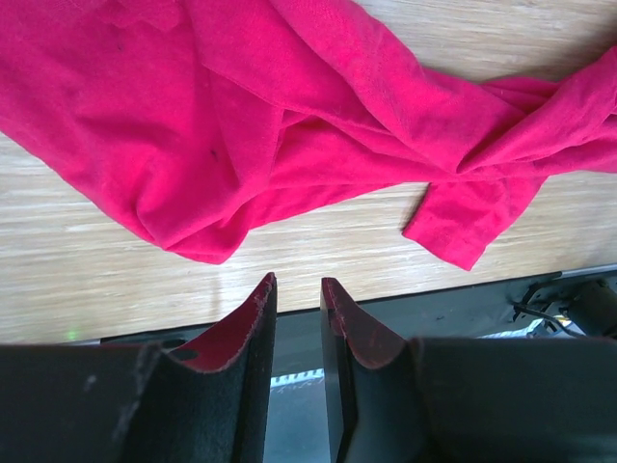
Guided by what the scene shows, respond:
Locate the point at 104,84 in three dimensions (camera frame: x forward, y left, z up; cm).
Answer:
(19.4, 10.6, 7.7)

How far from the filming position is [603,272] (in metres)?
0.50

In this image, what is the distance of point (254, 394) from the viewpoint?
7.4cm

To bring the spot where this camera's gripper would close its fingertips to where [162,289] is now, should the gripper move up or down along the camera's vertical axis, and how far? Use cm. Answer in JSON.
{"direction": "down", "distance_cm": 2.7}

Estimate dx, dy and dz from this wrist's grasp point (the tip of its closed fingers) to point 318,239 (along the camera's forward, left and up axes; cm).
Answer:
(16.8, -1.1, 1.3)

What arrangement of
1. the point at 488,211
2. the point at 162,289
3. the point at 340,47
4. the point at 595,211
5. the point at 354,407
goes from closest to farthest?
the point at 354,407
the point at 340,47
the point at 162,289
the point at 488,211
the point at 595,211

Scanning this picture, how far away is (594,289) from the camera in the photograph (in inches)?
19.04

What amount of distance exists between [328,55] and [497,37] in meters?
0.14

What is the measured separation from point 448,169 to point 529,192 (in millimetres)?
136

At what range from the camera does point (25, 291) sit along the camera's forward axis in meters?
0.27

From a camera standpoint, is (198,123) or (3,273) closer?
(198,123)

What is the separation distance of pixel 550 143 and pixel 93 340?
15.05 inches

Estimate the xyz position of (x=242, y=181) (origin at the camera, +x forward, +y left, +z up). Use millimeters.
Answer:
(205, 36, 28)

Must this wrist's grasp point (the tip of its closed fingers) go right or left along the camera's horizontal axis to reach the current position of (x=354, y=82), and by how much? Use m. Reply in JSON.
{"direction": "right", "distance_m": 0.025}

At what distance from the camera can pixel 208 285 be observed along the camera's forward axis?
1.035 feet

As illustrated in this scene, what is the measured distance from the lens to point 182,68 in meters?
0.20

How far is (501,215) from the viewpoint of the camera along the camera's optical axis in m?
0.33

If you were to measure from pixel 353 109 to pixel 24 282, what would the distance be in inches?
9.94

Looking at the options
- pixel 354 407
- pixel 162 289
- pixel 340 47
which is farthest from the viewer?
pixel 162 289

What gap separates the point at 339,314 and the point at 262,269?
228 mm

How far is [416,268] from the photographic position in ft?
1.25

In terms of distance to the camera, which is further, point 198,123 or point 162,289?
point 162,289

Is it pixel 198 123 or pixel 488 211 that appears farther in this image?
pixel 488 211

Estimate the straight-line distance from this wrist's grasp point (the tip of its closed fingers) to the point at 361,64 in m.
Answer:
0.10

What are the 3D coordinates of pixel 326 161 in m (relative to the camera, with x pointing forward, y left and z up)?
(0.254, -0.011, 0.048)

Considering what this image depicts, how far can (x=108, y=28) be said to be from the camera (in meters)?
0.18

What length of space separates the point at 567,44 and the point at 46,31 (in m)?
0.32
